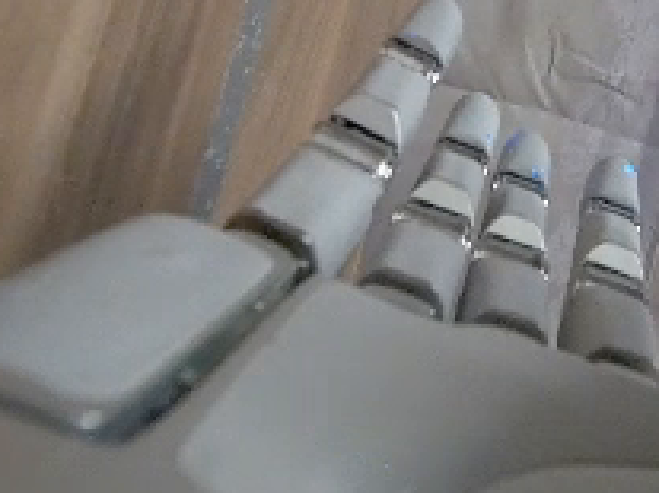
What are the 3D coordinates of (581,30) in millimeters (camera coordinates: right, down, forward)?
(174, -141, 467)

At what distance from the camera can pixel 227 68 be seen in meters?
0.255

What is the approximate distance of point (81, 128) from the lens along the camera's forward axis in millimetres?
196

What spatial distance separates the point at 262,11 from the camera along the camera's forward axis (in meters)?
0.264

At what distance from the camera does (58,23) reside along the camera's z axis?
0.583 feet

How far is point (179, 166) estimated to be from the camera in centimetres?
24.6

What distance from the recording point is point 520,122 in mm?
483

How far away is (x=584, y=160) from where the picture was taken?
46.8 centimetres

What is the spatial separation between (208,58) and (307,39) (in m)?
0.080

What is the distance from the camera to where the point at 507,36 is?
0.485 m

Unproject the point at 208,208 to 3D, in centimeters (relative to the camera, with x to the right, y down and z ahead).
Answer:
(-3.8, -1.3, 27.2)

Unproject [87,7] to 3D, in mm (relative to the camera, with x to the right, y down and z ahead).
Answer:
(-52, -52, 183)

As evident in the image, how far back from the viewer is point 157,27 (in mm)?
212
